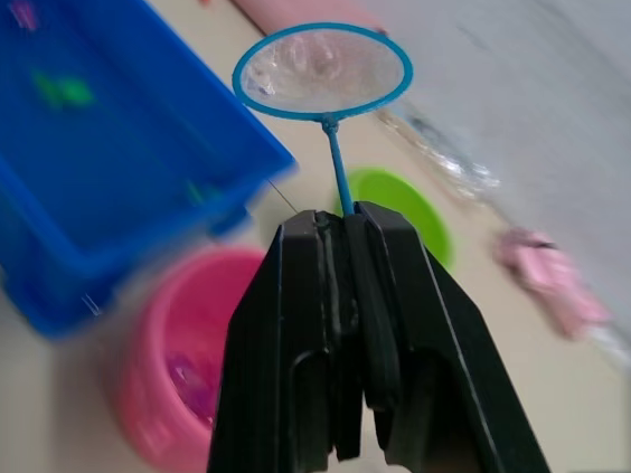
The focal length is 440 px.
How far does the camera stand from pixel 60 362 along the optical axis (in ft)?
0.821

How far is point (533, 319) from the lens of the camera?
59.0cm

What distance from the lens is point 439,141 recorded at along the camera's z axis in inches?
29.75

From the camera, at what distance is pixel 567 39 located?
639 mm

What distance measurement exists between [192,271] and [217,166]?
16.1cm

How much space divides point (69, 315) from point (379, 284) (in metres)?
0.255

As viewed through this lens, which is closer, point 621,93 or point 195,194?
point 195,194

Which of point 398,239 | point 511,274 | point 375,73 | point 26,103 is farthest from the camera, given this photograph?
point 511,274

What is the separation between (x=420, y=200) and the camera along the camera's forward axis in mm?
501

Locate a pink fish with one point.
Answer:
(185, 379)

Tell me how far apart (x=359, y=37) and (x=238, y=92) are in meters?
0.063

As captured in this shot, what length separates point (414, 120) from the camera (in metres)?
0.748

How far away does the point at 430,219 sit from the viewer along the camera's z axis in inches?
19.73

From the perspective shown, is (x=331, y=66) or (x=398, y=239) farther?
(x=331, y=66)

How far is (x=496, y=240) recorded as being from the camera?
0.672m

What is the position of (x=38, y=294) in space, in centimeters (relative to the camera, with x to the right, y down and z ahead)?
(-16.0, 3.4, 25.3)

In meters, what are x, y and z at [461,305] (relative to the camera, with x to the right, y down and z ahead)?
(0.021, 0.010, 0.065)

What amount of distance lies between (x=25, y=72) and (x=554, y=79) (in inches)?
27.25
